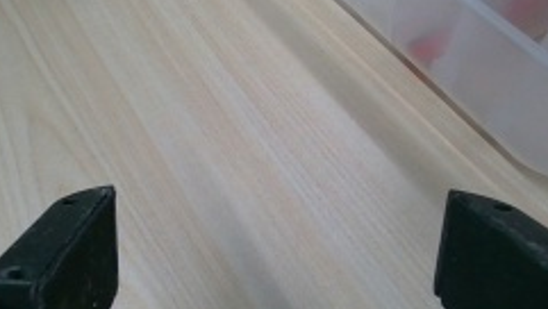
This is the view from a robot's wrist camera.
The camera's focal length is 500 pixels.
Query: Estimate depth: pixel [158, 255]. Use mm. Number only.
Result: 162
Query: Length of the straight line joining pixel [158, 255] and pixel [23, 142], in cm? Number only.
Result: 7.8
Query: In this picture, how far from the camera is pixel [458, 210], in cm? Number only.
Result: 9.5
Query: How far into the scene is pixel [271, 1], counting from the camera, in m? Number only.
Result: 0.223
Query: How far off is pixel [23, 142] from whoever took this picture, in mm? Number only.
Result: 191
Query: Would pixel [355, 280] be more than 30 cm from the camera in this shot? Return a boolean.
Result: False
